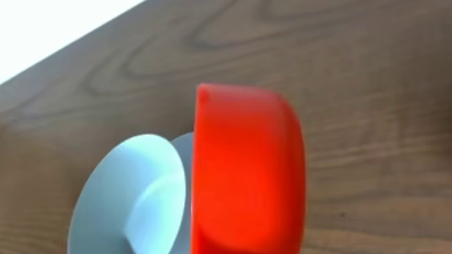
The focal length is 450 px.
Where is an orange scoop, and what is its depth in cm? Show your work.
Location: (249, 155)
Endpoints: (193, 208), (304, 212)
Apparent size = √((304 − 193)² + (212 − 208)²) = 111 px
True size ≈ 2.4 cm
Distance = focal length × true size ÷ apparent size = 450 × 2.4 ÷ 111 = 9.7 cm
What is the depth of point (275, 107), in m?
0.100
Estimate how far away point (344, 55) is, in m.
0.328
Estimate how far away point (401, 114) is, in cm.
28.1
